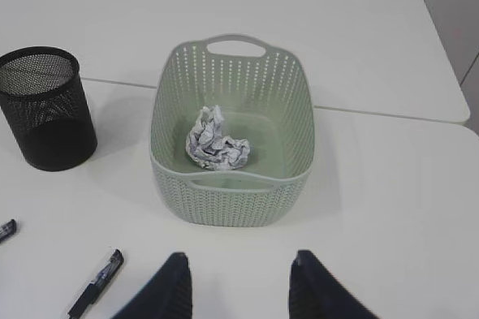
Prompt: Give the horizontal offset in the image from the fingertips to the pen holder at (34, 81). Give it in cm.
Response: Left 21.5 cm.

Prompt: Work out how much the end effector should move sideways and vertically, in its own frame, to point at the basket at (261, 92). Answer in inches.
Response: Right 1.4 in; down 1.4 in.

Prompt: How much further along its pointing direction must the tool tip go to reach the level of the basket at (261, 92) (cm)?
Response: ~40.0 cm.

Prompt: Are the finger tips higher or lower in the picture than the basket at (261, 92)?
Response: Lower.

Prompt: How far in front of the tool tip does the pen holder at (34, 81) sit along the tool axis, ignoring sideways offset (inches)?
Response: ~13.7 in.

